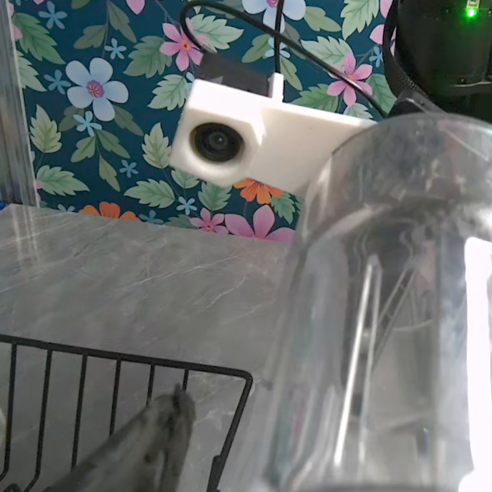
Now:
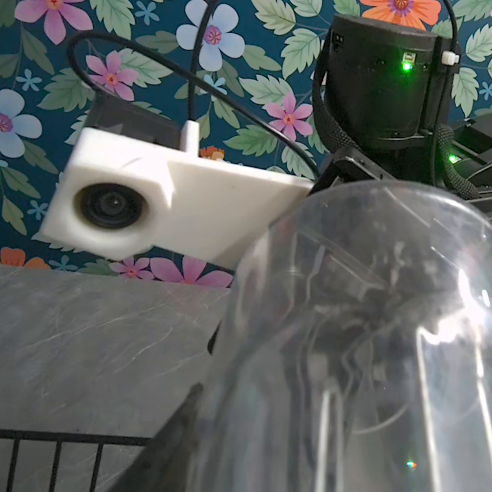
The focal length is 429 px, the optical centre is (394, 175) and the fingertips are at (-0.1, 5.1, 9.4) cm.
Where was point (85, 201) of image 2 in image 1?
[198, 138]
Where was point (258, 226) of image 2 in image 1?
[326, 157]
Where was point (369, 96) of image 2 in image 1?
[435, 44]
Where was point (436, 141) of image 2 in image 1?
out of view
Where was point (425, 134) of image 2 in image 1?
out of view
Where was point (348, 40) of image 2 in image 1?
out of view
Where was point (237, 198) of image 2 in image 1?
[313, 138]
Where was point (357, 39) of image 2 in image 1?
out of view
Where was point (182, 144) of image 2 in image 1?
[270, 93]
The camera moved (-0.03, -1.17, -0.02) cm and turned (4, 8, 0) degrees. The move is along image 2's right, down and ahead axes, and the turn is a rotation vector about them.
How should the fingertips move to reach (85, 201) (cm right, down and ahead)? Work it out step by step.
Same point in image 1: (198, 138)
Lens distortion: small, but non-square pixels can throw off triangulation
Estimated depth ≈ 14.4 cm
Right of the camera = (x - centre x) · depth / focal length = (85 - 394) · 14.4 / 429 = -10.4 cm
Down from the camera = (y - centre y) · depth / focal length = (201 - 175) · 14.4 / 429 = 0.9 cm
Offset = (right, down, depth) - fingertips = (-10.4, 0.9, 14.4) - (-0.1, 5.1, 9.4) = (-10.3, -4.2, 5.0) cm
Would the fingertips close on that exact spot? no
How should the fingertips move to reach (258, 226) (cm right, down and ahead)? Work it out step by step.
Same point in image 1: (326, 157)
Lens distortion: small, but non-square pixels can throw off triangulation
Estimated depth ≈ 17.4 cm
Right of the camera ≈ -5.5 cm
Down from the camera ≈ 1.9 cm
Offset = (right, down, depth) - fingertips = (-5.5, 1.9, 17.4) - (-0.1, 5.1, 9.4) = (-5.4, -3.2, 8.0) cm
Would the fingertips close on that exact spot? no
